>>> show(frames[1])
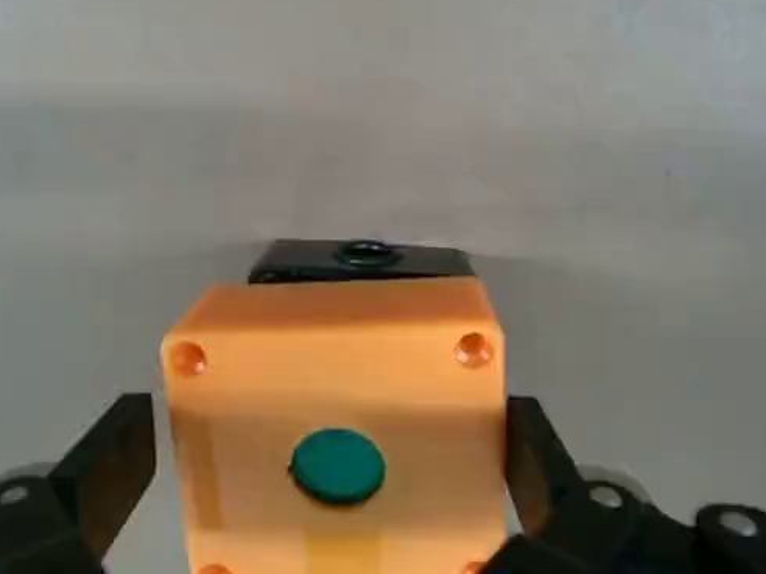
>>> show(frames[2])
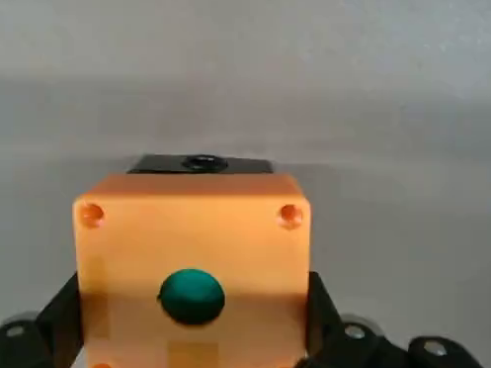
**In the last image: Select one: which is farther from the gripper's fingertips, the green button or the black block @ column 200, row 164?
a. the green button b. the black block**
b.

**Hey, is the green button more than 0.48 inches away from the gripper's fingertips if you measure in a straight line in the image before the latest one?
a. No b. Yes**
b.

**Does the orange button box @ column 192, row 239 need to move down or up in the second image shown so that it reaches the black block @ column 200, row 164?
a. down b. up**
b.

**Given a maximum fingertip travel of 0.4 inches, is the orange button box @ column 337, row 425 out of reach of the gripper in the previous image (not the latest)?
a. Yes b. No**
a.

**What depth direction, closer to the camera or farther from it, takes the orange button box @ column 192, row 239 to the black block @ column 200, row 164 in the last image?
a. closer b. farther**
b.

